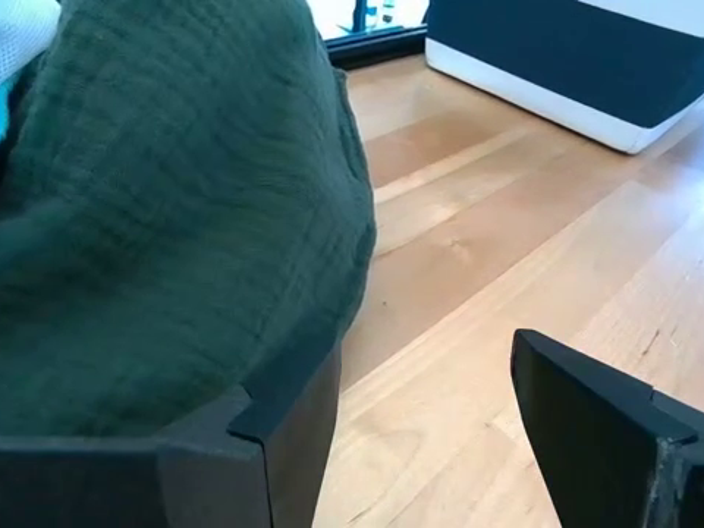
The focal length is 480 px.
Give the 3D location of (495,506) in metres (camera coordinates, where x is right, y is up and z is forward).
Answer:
(0.051, -0.087, 0.166)

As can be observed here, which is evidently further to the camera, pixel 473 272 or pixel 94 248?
pixel 473 272

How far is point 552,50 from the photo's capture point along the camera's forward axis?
0.361 m

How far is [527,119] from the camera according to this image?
1.304 feet

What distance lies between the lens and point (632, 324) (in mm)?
236

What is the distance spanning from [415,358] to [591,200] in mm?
191

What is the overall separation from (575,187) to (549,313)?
13.2cm

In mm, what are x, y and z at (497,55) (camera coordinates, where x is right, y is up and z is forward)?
(123, 176, 397)

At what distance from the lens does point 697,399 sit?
0.206m

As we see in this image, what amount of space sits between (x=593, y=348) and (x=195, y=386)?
7.28 inches

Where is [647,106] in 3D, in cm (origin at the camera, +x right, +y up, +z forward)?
(21.3, 11.3, 33.2)

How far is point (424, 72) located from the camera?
0.446 meters

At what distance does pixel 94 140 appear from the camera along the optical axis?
115 mm

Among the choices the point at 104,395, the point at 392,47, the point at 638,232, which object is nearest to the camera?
the point at 104,395

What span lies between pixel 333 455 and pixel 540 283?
14.6cm

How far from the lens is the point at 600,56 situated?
33.7 cm

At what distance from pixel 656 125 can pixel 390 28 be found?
10.17 inches

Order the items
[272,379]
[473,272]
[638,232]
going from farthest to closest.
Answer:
[638,232], [473,272], [272,379]

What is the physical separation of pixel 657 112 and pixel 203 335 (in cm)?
35.7

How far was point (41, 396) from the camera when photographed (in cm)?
11.0

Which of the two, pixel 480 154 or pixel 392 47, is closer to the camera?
pixel 480 154

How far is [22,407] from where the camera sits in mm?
109
